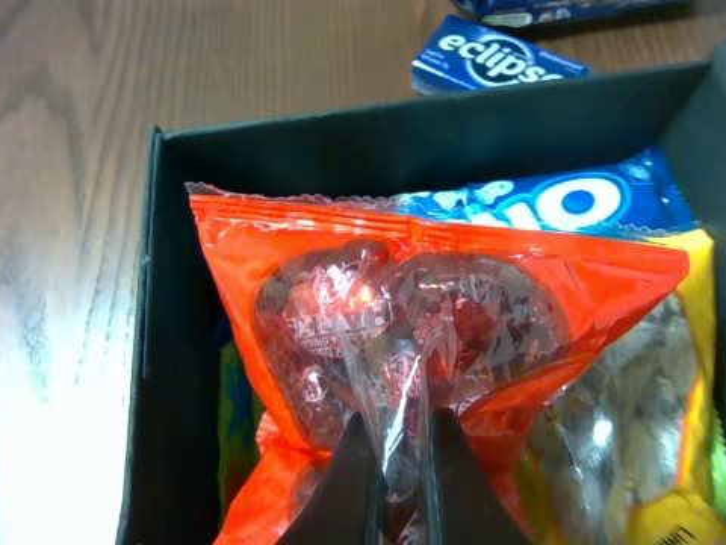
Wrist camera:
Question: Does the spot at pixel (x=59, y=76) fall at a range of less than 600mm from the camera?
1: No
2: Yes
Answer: 2

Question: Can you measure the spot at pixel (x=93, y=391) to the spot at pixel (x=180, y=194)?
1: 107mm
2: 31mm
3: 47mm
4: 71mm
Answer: 1

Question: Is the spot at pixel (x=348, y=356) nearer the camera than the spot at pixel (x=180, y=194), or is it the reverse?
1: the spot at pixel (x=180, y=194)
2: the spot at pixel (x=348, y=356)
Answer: 2

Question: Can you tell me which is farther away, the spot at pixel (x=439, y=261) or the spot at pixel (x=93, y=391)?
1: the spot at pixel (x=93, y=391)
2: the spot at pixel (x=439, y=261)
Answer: 1

